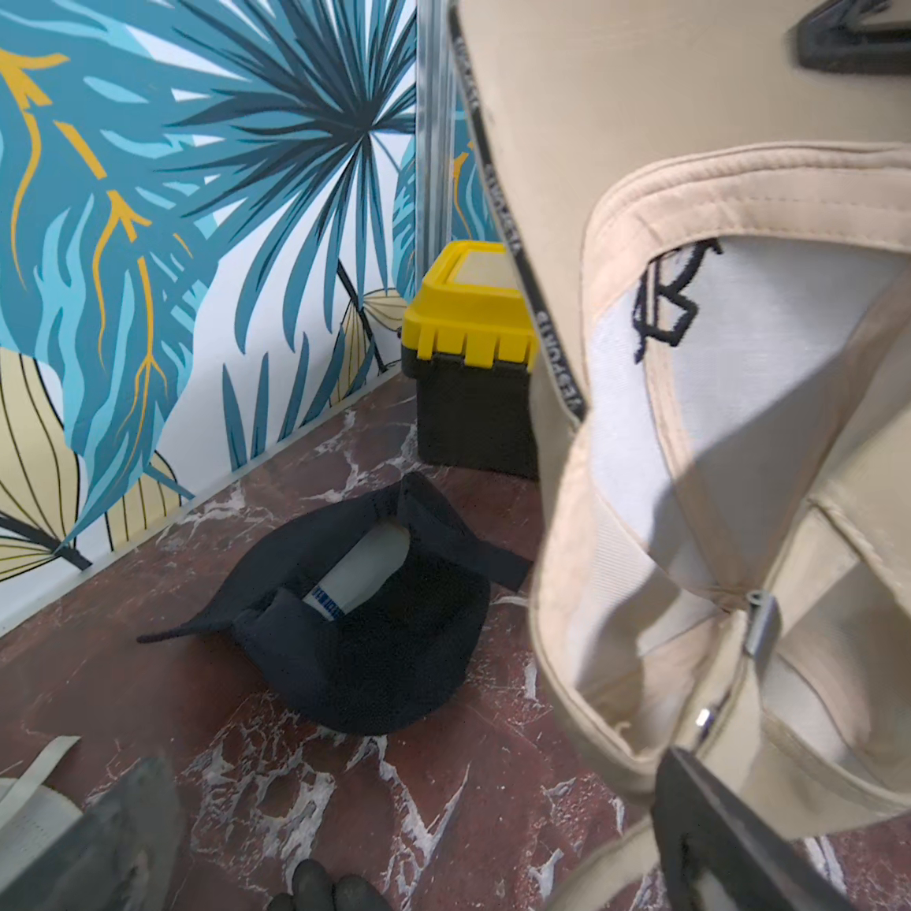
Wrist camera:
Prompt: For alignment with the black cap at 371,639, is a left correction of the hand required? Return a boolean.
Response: True

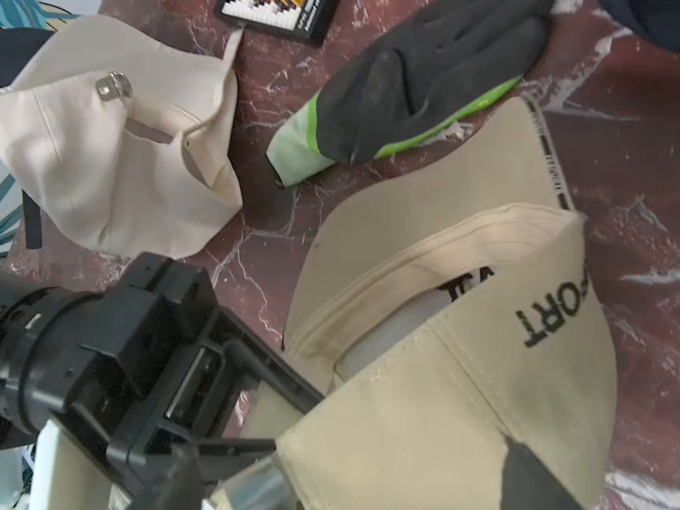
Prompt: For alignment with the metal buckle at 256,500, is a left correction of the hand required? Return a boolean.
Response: True

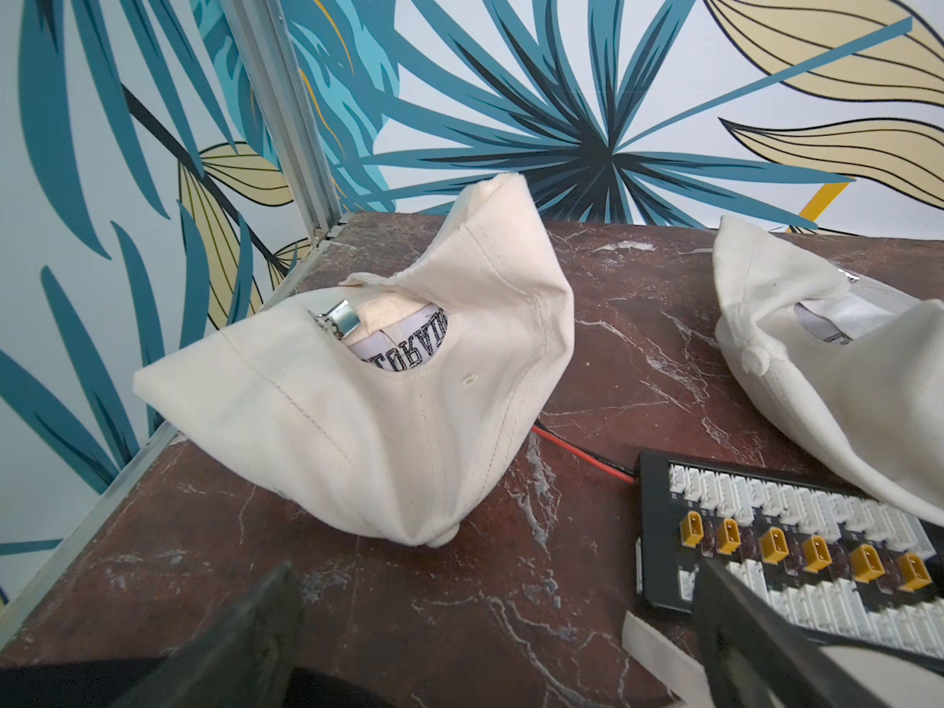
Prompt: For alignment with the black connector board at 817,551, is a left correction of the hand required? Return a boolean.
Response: False

